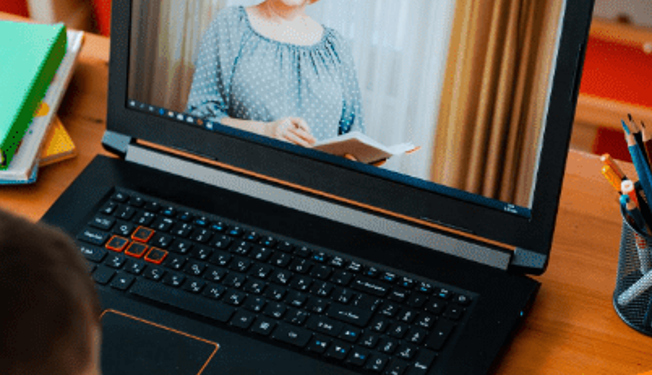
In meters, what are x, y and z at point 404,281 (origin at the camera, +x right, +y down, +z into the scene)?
(0.07, 0.08, 0.95)

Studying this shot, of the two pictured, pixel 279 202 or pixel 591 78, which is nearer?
pixel 279 202

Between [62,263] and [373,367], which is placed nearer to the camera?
[62,263]

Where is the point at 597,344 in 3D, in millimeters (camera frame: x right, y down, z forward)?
(231, 134, 934)

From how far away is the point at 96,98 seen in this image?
3.92 ft

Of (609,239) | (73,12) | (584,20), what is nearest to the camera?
(584,20)

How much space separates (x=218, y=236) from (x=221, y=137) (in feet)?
0.34

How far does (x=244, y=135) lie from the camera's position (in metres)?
1.03

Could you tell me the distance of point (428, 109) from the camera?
96 cm

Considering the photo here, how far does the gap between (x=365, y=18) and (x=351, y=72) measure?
0.05 meters

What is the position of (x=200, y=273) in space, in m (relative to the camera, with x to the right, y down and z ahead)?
(-0.11, 0.08, 0.96)

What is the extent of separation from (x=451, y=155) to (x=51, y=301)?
475 millimetres

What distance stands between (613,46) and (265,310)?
3.89ft

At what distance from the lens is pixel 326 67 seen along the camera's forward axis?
97cm

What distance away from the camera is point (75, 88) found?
3.96ft

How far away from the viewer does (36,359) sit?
564mm

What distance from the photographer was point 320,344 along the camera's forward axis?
2.93 feet

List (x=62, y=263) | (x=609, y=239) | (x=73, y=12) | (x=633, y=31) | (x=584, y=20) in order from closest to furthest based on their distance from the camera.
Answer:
1. (x=62, y=263)
2. (x=584, y=20)
3. (x=609, y=239)
4. (x=633, y=31)
5. (x=73, y=12)

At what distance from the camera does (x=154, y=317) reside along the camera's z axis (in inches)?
36.4

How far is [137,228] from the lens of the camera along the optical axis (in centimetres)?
101

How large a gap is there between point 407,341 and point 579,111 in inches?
40.6

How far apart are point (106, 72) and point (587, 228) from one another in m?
0.56

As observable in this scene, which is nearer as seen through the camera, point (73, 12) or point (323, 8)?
point (323, 8)
